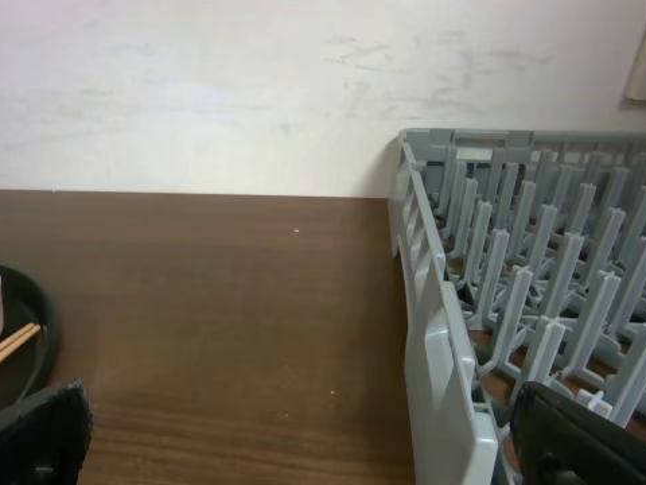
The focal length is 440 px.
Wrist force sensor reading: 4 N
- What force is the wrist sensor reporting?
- 4 N
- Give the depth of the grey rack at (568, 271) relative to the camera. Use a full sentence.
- From the lens, the grey rack at (568, 271) is about 353 mm away.
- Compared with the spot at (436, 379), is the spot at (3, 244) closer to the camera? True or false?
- false
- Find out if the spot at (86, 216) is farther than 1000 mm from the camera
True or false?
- false
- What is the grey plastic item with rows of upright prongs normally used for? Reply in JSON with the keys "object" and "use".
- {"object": "dish rack", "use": "holding dishes upright, such as while they dry"}
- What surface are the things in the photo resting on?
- They are on a dark brown wooden surface in front of a whitish wall.
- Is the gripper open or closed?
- The gripper is open, with its two fingers far apart.
